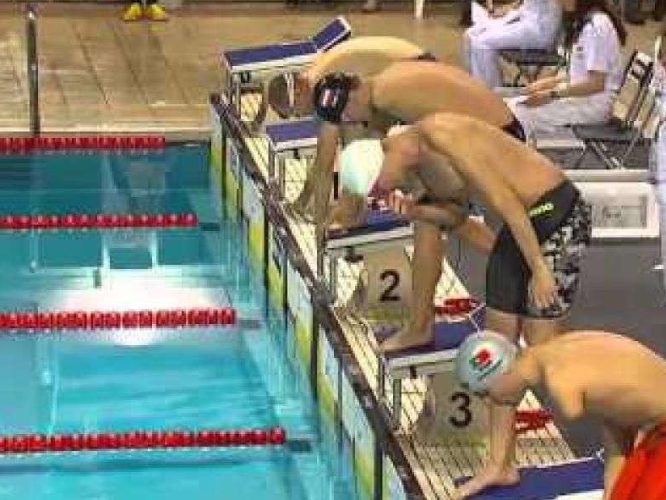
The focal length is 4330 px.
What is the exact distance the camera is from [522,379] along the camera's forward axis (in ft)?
34.1

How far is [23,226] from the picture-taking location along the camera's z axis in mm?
19274

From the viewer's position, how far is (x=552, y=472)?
1122 centimetres

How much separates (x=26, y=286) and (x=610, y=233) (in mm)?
2394

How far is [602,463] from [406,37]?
14942mm

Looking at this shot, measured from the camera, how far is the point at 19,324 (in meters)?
16.5

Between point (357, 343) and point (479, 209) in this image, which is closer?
point (357, 343)

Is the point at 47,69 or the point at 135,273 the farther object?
the point at 47,69

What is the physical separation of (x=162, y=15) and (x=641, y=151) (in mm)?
7918

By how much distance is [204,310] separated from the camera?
1687 cm

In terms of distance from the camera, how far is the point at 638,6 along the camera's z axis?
27191 millimetres

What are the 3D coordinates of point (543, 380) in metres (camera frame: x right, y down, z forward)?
(0.50, 0.31, 10.36)

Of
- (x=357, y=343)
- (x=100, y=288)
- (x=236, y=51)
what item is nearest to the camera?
(x=357, y=343)

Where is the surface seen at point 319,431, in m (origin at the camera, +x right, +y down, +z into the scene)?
(-0.05, 0.60, 14.41)

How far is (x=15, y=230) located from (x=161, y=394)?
4.28 m

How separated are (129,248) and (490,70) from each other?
3.06 metres

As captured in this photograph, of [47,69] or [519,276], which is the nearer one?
[519,276]

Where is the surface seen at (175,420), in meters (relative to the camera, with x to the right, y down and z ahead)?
(-0.53, 0.57, 14.58)

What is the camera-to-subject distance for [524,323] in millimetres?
12563

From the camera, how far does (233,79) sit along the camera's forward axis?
20.6 metres

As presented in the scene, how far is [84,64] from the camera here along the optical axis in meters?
24.6

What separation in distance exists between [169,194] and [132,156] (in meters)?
1.09

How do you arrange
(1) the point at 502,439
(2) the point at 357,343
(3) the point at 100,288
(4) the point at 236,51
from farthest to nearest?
(4) the point at 236,51 → (3) the point at 100,288 → (2) the point at 357,343 → (1) the point at 502,439
